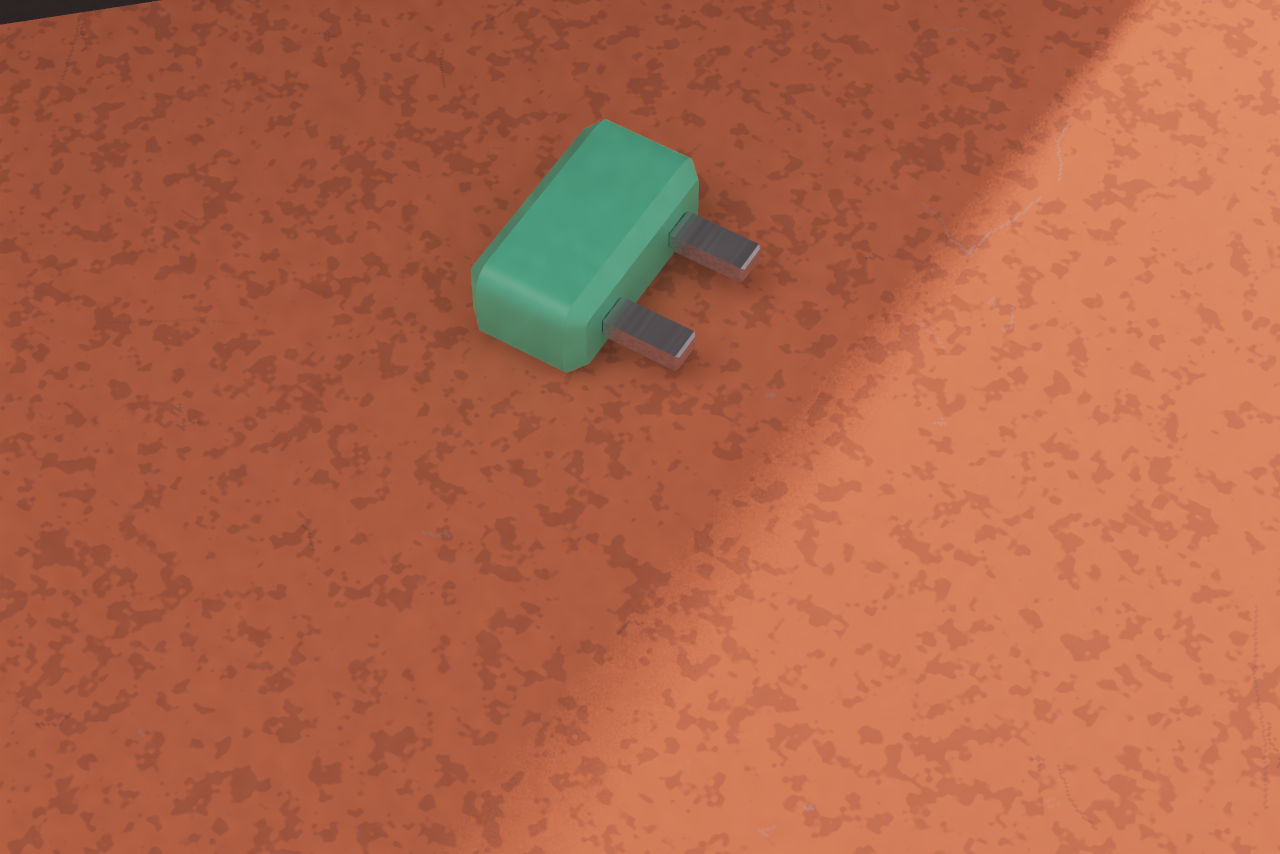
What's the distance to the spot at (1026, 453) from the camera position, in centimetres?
48.7 centimetres.
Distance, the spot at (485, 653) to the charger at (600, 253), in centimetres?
7.2 centimetres.
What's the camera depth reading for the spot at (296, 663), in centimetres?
46.3 centimetres.
